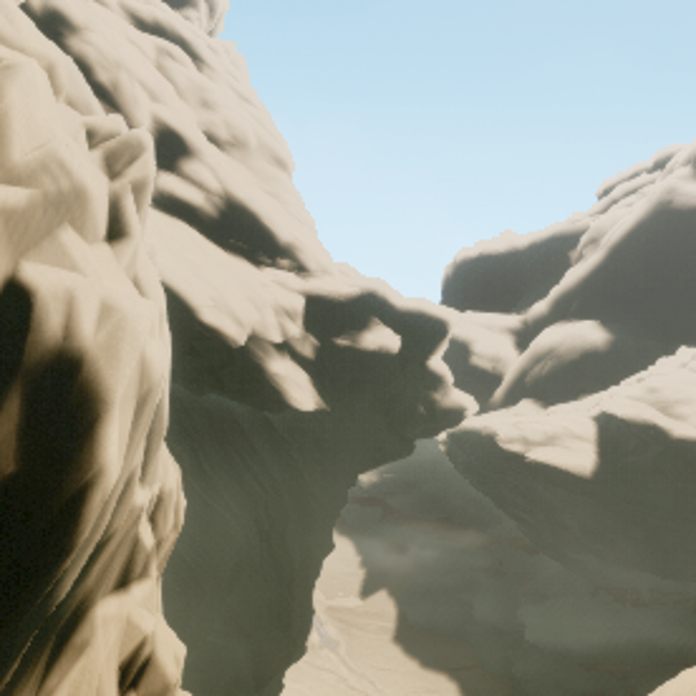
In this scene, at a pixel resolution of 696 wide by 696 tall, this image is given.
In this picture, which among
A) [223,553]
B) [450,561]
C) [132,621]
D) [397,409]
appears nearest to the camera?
[132,621]

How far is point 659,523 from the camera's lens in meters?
44.0

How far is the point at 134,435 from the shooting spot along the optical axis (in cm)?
768

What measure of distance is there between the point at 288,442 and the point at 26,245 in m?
25.5

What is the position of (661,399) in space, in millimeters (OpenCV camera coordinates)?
(18532, 3092, 44571)

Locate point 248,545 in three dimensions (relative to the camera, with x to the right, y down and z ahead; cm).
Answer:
(-286, 643, 2778)

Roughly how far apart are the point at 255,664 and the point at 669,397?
92.5 ft

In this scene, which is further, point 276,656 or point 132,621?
point 276,656

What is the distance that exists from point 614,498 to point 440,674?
17.4 meters

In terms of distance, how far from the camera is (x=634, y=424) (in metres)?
43.4

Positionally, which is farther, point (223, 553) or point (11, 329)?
point (223, 553)

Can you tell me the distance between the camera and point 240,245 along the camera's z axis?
109 ft

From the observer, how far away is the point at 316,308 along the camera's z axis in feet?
110

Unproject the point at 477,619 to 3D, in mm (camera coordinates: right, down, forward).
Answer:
(9213, 18379, 54441)

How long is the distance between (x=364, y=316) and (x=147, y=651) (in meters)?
23.2

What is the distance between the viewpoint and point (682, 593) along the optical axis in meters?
49.5

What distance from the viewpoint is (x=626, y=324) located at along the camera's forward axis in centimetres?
7348

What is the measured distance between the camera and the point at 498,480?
163 ft

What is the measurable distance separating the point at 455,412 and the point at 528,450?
33.3 feet

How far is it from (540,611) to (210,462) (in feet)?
95.8

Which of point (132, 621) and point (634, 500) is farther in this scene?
point (634, 500)

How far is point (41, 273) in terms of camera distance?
690 cm

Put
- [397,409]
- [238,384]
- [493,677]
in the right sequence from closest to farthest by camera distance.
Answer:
[238,384] → [397,409] → [493,677]
